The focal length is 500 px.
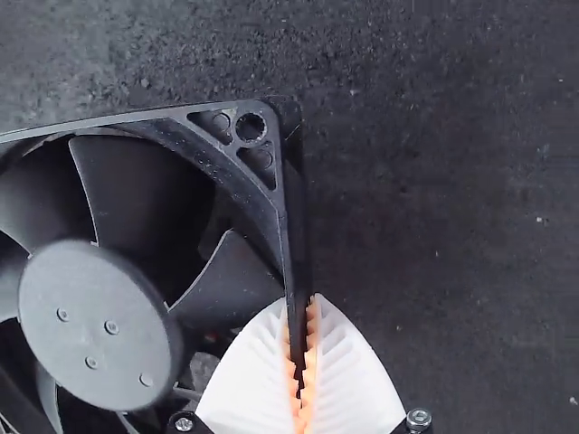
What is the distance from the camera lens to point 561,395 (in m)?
0.154

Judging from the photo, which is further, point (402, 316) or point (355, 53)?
point (402, 316)

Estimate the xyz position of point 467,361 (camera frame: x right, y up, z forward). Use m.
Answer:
(0.058, -0.045, 0.156)

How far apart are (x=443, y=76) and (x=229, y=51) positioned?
61 mm

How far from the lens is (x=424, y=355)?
157 mm

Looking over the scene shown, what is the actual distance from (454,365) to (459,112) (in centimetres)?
8.4

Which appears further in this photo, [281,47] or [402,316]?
[402,316]

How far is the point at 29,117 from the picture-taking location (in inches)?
5.99

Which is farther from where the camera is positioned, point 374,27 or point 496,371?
point 496,371

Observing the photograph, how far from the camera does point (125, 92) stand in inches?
5.65

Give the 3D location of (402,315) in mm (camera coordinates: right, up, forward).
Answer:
(34, -28, 154)

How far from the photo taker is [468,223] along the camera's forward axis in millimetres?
140

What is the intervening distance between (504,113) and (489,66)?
1.4 cm

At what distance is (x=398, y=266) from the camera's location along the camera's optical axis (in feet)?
0.488

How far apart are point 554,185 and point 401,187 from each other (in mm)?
49

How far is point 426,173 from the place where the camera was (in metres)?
0.138

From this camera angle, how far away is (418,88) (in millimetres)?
129

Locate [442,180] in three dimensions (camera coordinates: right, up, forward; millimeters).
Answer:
(42, 14, 137)

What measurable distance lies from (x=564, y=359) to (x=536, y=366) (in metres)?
0.012

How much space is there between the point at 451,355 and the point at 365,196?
63 mm

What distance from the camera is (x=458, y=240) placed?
14.3cm
